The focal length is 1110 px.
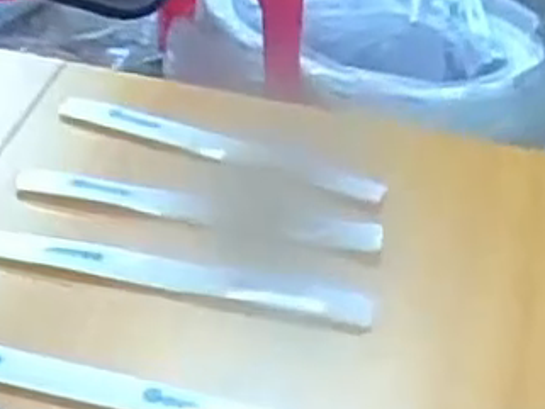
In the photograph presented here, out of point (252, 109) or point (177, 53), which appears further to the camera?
point (177, 53)

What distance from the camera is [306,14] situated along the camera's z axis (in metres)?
1.224

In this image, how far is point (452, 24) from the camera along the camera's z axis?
1.285m

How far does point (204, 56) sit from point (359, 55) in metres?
0.185

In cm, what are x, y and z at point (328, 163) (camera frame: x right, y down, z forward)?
(1.8, -1.3, 37.1)

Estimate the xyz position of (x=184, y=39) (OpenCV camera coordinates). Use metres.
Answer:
(-0.102, -0.189, 1.286)

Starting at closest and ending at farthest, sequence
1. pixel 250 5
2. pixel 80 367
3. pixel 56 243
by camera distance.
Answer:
pixel 80 367 → pixel 56 243 → pixel 250 5

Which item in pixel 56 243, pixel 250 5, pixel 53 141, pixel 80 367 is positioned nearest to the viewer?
pixel 80 367

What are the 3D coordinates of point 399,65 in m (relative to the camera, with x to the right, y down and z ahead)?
(0.136, -0.149, 1.223)

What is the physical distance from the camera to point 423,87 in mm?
1197

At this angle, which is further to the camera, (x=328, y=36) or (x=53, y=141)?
(x=328, y=36)

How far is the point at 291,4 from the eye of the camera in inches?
46.25

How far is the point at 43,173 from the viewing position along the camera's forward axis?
14.40 inches

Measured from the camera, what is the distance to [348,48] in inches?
49.22

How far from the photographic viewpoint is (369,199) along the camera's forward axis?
368 millimetres

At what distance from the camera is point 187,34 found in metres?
1.276

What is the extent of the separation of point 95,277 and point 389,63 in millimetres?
934

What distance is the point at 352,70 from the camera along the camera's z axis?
1.188 metres

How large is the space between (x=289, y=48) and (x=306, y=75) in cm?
5.2

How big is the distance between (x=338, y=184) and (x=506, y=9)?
1.048m

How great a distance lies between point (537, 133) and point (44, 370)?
1.047m

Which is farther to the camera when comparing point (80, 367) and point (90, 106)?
point (90, 106)

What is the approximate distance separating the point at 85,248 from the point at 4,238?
0.090 feet
